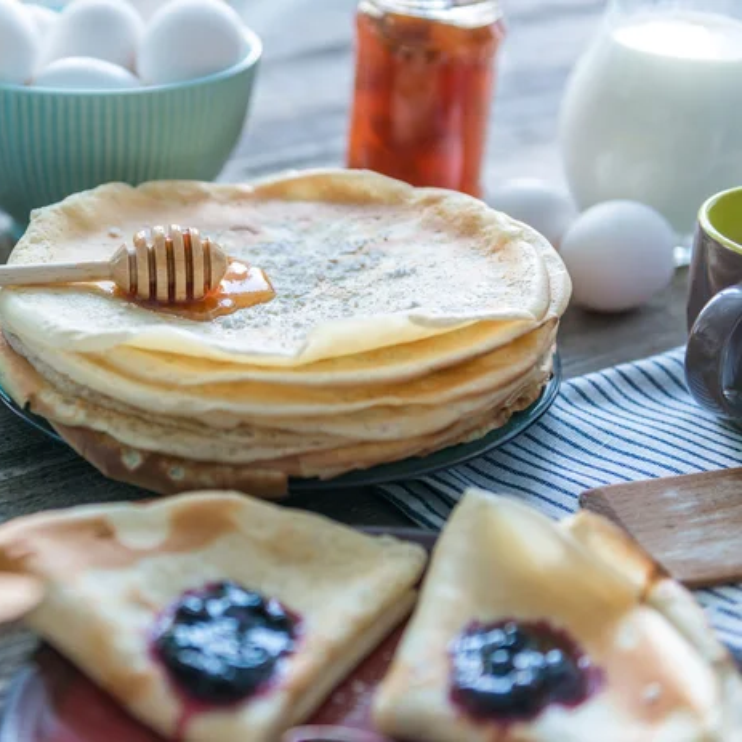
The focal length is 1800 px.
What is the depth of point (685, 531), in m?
0.666
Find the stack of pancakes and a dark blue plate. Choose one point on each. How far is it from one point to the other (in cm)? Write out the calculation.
Stack of pancakes: at (297, 358), depth: about 64.6 cm
Dark blue plate: at (351, 476), depth: about 66.1 cm
Difference in the image plane: about 4.8 cm
Depth difference = 66.1 - 64.6 = 1.5 cm
Total distance = sqrt(difference in the image plane^2 + depth difference^2) = sqrt(4.8^2 + 1.5^2) = 5.0 cm
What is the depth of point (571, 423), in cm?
75.2
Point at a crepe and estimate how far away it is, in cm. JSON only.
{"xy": [311, 266], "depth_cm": 75.6}
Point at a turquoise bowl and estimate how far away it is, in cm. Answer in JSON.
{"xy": [85, 130], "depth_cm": 83.1}
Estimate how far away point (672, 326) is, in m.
0.842
